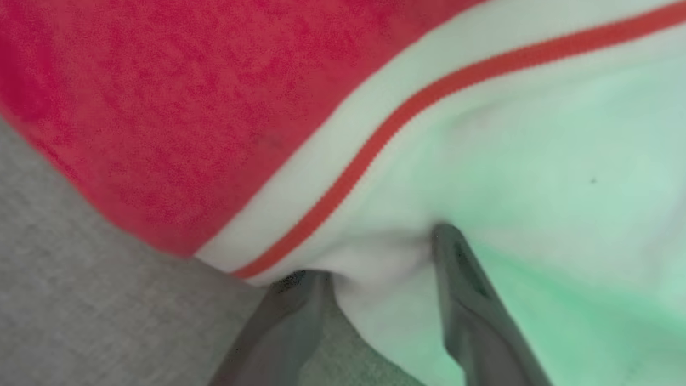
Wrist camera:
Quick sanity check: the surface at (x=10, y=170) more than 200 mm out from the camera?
No.
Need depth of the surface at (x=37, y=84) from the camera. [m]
Looks like 0.089 m.
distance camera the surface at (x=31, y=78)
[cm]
Depth: 8.9 cm.
